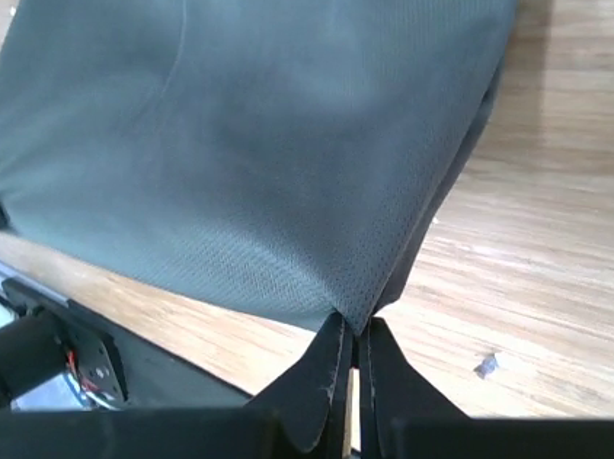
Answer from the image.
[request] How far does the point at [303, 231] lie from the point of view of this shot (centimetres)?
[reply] 16.6
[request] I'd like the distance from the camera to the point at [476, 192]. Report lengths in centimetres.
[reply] 18.9
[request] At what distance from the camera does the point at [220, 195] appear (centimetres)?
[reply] 19.4
